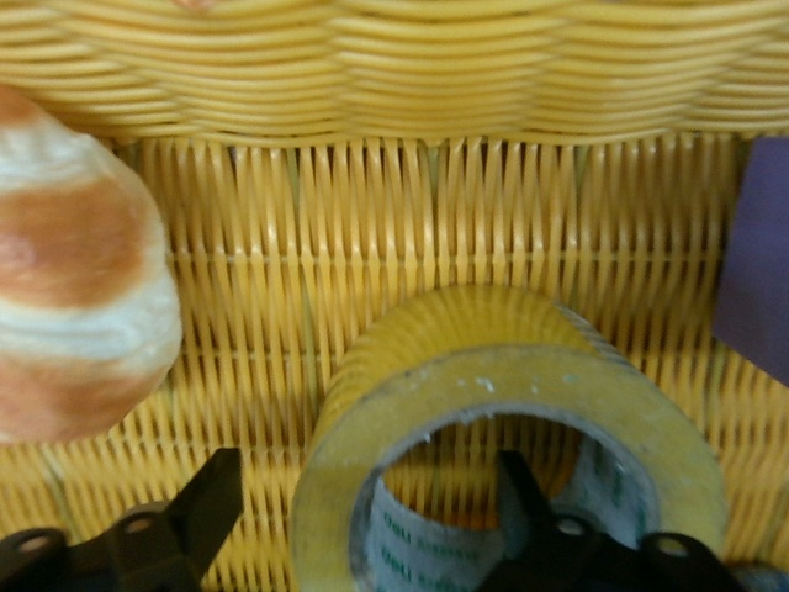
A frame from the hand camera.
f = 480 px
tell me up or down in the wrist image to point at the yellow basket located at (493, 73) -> Up.
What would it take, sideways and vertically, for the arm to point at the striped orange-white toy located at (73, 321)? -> Left by 6.1 centimetres and up by 6.3 centimetres.
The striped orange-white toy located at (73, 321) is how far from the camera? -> About 10.4 centimetres.
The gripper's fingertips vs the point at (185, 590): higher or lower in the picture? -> Higher.
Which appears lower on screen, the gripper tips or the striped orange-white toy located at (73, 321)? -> The gripper tips.
